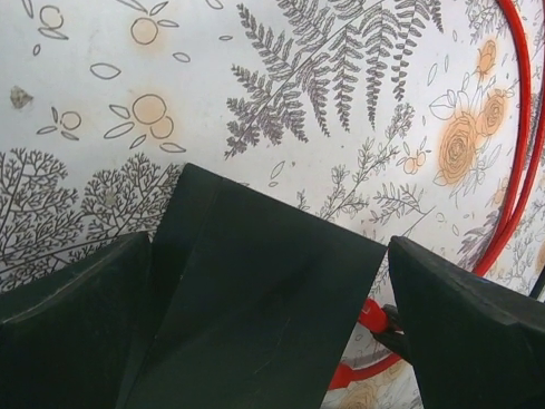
Query: How far is the switch @ <249, 343> from where the picture was taken in meters?
Result: About 0.161 m.
Query: How far is pixel <312, 256> from where the picture was taken in meters?
Result: About 0.170 m.
Query: How far is pixel <404, 281> from where the picture was taken in meters?
Result: About 0.132 m.
Query: How far is pixel <479, 62> from where the picture was taken in meters?
Result: About 0.253 m.
